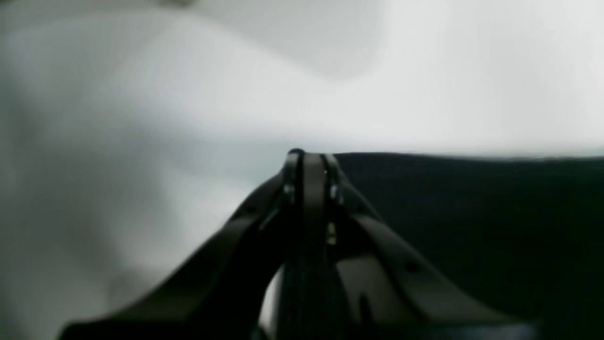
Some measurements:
Q: camera to the surface at (104, 214) distance pls
[inches]
A: 7.5 inches.
Q: Measure how much further back the surface at (320, 24) is relative to the surface at (129, 290). [inches]
A: 2.3 inches.
Q: Which is farther from the spot the photo was taken from, the surface at (40, 247) or the surface at (43, 38)?
A: The surface at (43, 38).
Q: Quick one: depth of the surface at (580, 124) in inches?
A: 9.6 inches.
Q: Based on this photo, what's the distance between the surface at (129, 290) and the surface at (40, 247) in inches?
A: 2.8 inches.
Q: For this image, is the surface at (500, 101) less than 24 inches away from the camera?
A: Yep.
